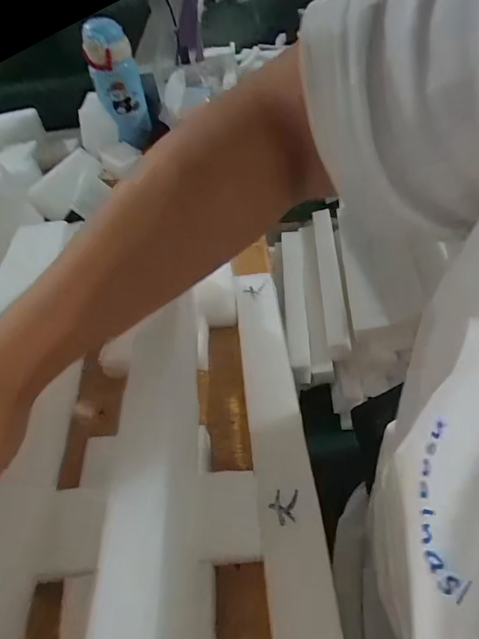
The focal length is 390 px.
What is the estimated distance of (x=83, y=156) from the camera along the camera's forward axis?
640mm

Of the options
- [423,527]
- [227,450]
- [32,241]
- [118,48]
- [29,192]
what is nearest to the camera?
[423,527]

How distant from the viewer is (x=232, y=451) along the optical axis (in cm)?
33.5

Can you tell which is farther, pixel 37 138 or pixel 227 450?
pixel 37 138

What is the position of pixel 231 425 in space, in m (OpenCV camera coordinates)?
(-0.007, 0.096, 0.350)

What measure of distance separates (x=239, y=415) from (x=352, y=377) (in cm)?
66.5

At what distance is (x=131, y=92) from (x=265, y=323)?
48.8cm

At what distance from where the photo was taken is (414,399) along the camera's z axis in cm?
23.3

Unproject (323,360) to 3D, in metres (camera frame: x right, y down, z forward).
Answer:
(0.201, 0.099, 0.925)

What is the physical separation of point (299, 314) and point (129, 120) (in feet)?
1.64

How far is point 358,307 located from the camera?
843mm

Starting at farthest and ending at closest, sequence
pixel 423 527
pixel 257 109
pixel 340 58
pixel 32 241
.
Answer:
pixel 32 241, pixel 257 109, pixel 340 58, pixel 423 527

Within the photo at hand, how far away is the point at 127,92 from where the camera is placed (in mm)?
626

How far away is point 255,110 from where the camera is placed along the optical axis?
8.02 inches

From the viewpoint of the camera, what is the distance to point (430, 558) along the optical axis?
144mm

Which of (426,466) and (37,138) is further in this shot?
(37,138)

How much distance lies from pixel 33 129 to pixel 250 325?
0.61 m

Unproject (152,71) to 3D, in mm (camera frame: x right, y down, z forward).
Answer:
(-162, -462, 722)

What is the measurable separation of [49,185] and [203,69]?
0.44 m

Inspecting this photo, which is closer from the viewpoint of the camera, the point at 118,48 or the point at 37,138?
the point at 118,48

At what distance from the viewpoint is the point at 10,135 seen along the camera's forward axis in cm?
68.3

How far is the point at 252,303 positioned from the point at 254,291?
16mm

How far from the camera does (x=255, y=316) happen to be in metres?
0.40
